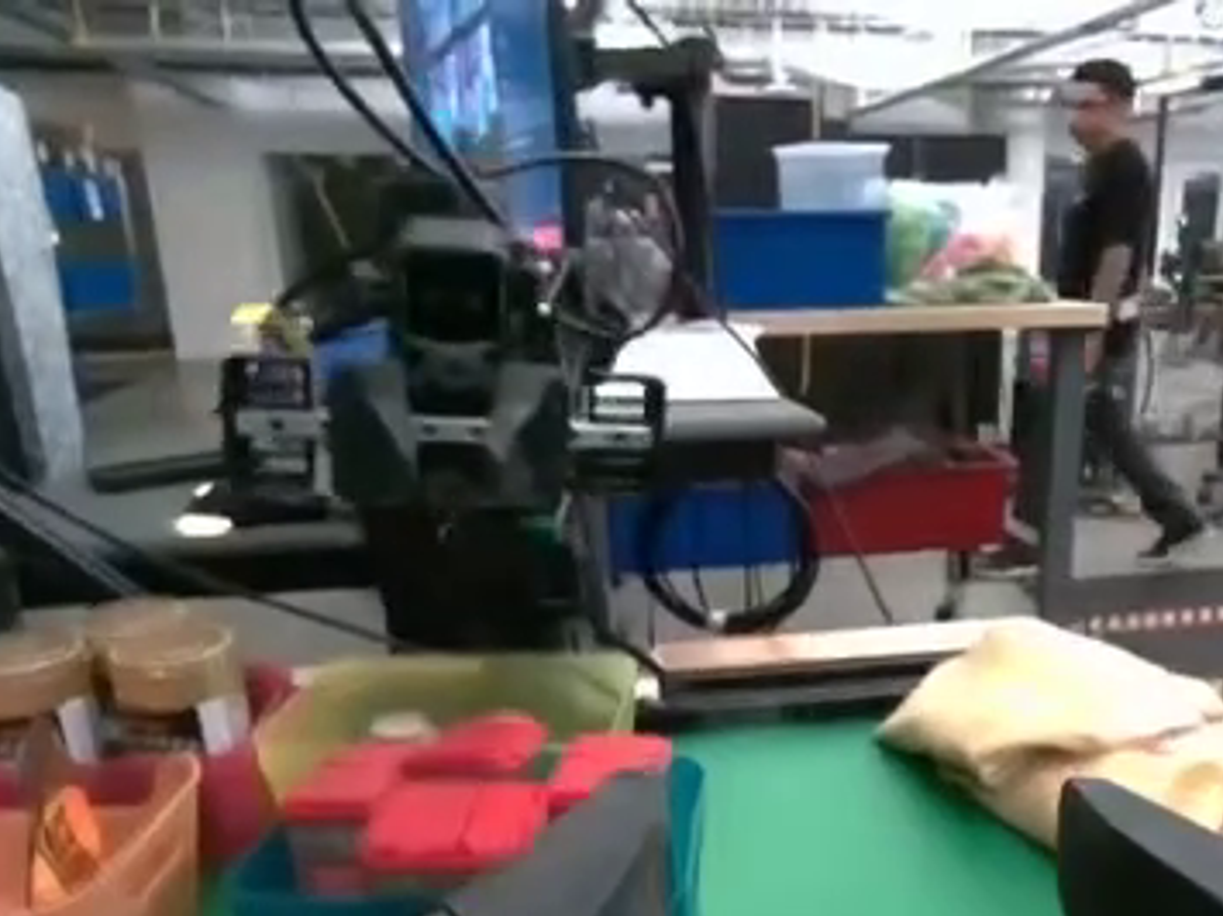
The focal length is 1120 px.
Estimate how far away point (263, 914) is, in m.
0.439
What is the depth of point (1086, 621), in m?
3.461
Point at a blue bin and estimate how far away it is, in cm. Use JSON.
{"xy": [797, 256], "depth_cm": 233.4}
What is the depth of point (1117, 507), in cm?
473.7
